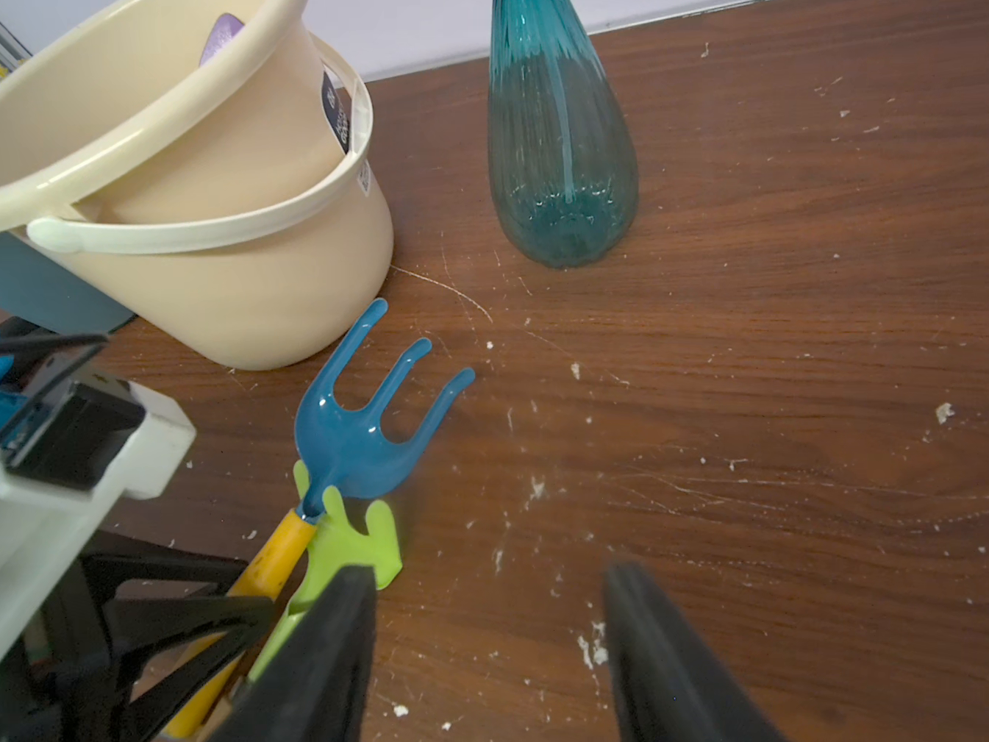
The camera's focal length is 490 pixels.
| the cream bucket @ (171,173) distance from viewpoint (cm) | 21.6 |
| the teal spray bottle horizontal side vs hand | right |
| left or right from the jaws to the cream bucket | left |
| sensor-to-teal spray bottle distance (cm) | 27.7 |
